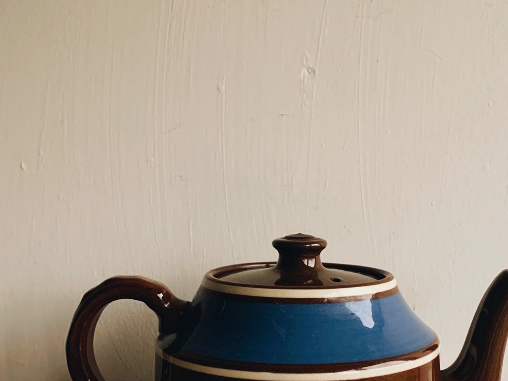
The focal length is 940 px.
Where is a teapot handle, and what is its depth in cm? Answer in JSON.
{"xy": [88, 365], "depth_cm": 49.2}
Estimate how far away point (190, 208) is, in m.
0.571
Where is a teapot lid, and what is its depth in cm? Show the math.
Pixel: (299, 274)
Endpoints: (207, 274), (393, 276)
Size in pixels = √((393 - 207)² + (276 - 274)²) = 186 px
Real size ≈ 9.4 cm
Depth = focal length · real size / size in pixels = 940 · 9.4 / 186 = 47.5 cm
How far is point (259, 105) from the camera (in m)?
0.564
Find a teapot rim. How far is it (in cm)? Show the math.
Pixel: (300, 291)
Endpoints: (200, 283), (396, 285)
Size in pixels = √((396 - 200)² + (285 - 283)²) = 196 px
Real size ≈ 9.4 cm
Depth = focal length · real size / size in pixels = 940 · 9.4 / 196 = 45.1 cm
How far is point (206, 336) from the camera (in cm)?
45.2
